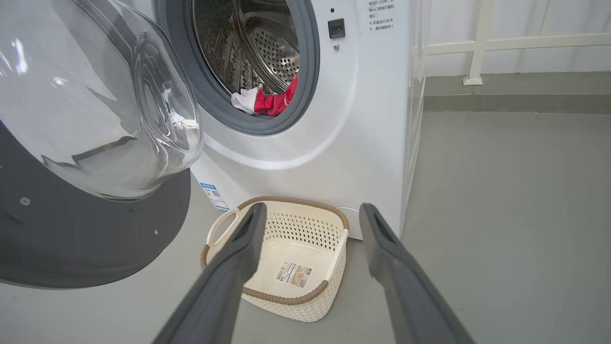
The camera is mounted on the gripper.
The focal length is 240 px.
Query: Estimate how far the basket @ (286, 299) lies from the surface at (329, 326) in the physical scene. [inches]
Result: 5.8 in
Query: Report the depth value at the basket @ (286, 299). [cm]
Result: 34.6 cm
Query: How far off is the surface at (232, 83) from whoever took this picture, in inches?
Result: 21.3 in
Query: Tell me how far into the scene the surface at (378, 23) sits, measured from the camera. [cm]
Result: 26.7 cm
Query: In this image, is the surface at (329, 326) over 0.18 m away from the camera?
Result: Yes
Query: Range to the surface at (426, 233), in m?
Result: 0.537 m
